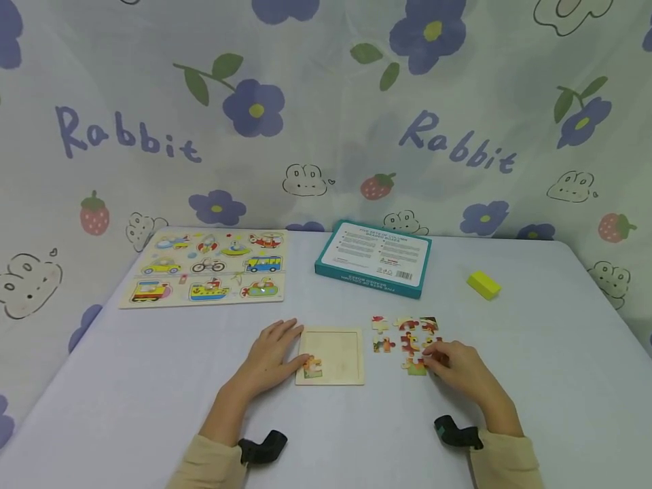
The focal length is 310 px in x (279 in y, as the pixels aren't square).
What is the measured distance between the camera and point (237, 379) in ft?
1.48

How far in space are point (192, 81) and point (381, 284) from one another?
1.653 feet

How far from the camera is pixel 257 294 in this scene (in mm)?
623

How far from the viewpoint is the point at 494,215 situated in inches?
28.15

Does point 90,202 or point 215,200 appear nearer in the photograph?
point 90,202

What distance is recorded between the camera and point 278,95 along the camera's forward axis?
53.9 cm

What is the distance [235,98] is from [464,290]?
22.89 inches

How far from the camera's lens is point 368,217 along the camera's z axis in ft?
2.40

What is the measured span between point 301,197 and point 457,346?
452 mm

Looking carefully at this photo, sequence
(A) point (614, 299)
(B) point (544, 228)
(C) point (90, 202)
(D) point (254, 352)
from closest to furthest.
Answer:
(D) point (254, 352) < (C) point (90, 202) < (A) point (614, 299) < (B) point (544, 228)

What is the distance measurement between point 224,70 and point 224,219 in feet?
1.16

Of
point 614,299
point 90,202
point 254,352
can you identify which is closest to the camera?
point 254,352

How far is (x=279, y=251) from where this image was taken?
709mm

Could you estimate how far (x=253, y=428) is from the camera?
0.45m

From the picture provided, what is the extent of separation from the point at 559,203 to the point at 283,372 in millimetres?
752

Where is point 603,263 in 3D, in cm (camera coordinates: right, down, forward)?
(61.6, 4.7, 64.9)

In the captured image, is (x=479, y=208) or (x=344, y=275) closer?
(x=344, y=275)

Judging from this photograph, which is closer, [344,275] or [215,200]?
[344,275]

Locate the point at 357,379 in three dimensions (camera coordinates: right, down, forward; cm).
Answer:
(5.1, 23.9, 50.0)

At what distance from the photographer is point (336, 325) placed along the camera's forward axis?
0.57 metres

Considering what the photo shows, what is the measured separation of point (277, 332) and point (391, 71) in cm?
50.6

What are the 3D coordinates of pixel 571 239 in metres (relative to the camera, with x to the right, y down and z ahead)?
(0.604, -0.014, 0.726)

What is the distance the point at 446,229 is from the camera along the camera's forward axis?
2.460 ft
